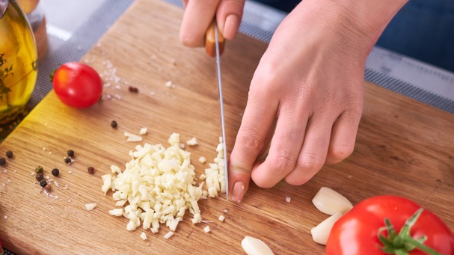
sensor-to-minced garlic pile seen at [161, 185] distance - 58.3 centimetres
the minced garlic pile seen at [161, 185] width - 8.0 centimetres
